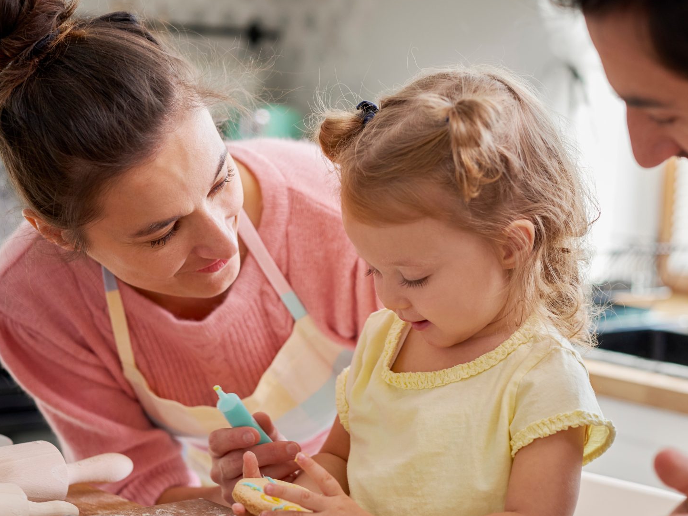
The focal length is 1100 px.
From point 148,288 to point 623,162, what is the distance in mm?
1928

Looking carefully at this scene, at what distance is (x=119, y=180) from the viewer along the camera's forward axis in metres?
1.34

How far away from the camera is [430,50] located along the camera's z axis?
3.20 m

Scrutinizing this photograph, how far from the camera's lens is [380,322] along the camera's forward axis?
129cm

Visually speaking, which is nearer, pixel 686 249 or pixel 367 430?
pixel 367 430

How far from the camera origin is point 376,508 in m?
1.14

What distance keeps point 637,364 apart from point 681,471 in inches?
62.1

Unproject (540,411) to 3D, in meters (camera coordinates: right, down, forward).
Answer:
(0.19, 0.15, 1.06)

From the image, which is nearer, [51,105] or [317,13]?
[51,105]

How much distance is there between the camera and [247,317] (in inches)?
60.4

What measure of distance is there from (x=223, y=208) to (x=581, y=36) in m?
1.80

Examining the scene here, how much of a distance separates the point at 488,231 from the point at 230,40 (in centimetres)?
264

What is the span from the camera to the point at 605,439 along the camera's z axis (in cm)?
106

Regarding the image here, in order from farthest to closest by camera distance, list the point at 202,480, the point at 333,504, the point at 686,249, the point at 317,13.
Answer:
the point at 317,13 > the point at 686,249 > the point at 202,480 > the point at 333,504

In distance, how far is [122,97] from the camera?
134 cm

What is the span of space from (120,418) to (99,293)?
19 centimetres

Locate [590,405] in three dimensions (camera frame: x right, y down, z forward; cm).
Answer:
(24, 14, 106)

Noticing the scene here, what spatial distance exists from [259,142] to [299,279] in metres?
0.29

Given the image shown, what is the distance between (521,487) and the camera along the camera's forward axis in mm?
1043

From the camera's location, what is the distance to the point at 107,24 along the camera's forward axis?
1.44 meters

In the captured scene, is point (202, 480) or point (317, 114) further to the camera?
point (202, 480)

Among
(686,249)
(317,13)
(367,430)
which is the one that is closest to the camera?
(367,430)

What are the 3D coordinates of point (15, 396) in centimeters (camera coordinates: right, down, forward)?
(-83, 35, 289)
